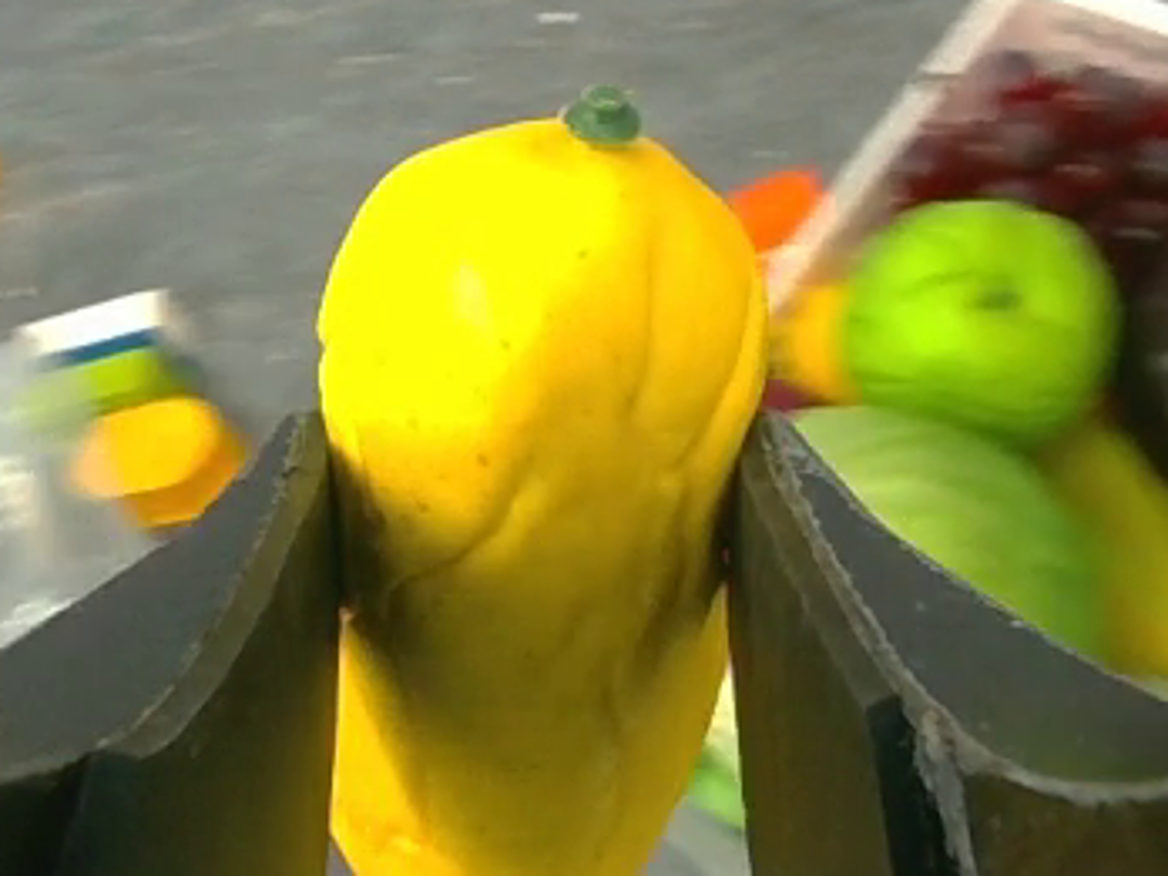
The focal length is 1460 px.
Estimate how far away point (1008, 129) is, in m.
0.406
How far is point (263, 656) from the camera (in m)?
0.092
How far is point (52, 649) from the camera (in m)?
0.087
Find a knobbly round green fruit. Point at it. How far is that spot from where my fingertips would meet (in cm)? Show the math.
Where the fingertips would meet: pixel (544, 440), depth ≈ 15.0 cm
Knobbly round green fruit: pixel (978, 297), depth ≈ 34.7 cm
Forward = object depth - fingertip depth = 34.7 - 15.0 = 19.7 cm
Right of the fingertips ≈ 10.1 cm
Down from the fingertips ≈ -1.2 cm
Distance = √(forward² + right² + down²) = √(19.7² + 10.1² + (-1.2)²) = 22.2 cm
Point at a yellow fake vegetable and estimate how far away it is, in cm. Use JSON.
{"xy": [542, 303], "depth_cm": 11.8}
